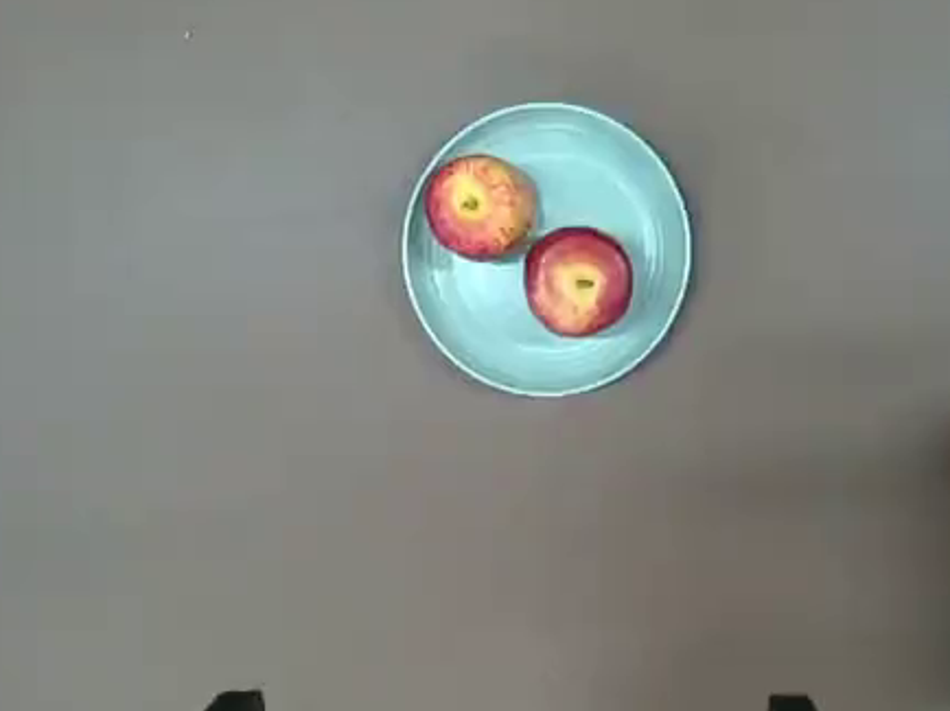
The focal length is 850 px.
1. If the ratio of the length of the apple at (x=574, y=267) to the length of the small round pale green plate at (x=598, y=178) were reported as less than 1, would that be an error?
No.
2. Scanned at equal distance, which of the small round pale green plate at (x=598, y=178) or the apple would fill fewer pixels of a time-of-flight sensor's image?
The apple.
